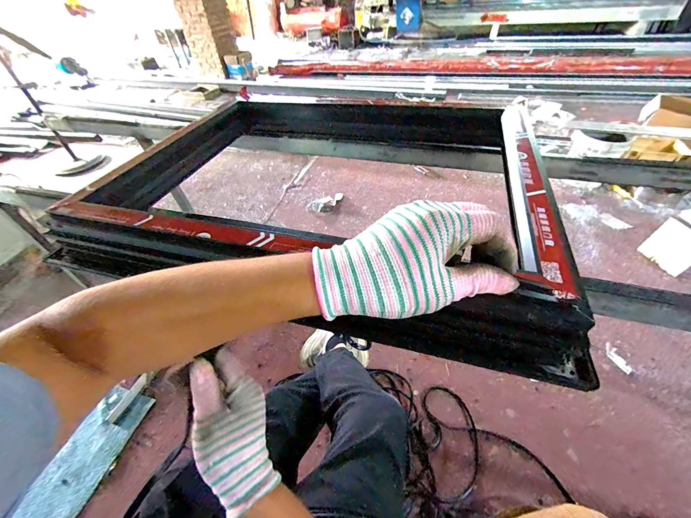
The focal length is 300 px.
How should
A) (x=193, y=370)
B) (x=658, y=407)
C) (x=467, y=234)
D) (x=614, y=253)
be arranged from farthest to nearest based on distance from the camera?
(x=614, y=253), (x=658, y=407), (x=193, y=370), (x=467, y=234)

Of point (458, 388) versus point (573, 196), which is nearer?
point (458, 388)

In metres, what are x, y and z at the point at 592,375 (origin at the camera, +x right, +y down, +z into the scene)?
(0.227, 0.108, 0.272)

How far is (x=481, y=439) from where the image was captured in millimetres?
1022

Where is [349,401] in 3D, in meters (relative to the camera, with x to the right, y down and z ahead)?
(0.010, 0.318, 0.658)

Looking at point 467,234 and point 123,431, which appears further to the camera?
point 123,431

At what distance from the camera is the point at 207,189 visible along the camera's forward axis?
8.264 feet

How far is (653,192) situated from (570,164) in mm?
2097

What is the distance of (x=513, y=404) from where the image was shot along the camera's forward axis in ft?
3.561

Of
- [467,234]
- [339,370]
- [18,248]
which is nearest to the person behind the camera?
[467,234]

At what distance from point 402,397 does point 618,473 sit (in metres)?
0.697

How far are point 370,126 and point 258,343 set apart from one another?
0.954 metres

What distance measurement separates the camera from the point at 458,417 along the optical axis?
3.511ft

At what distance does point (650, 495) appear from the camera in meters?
0.903

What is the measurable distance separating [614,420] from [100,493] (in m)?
1.775

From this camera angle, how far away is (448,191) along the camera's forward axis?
218.6 centimetres

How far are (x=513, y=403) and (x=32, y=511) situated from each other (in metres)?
1.672

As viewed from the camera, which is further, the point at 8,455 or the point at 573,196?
the point at 573,196

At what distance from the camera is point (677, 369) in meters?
1.169

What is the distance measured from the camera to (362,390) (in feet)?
2.156

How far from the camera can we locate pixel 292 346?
130.0 cm

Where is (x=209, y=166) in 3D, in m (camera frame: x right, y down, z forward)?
(-1.175, -0.804, 2.559)

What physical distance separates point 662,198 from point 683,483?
182.0cm
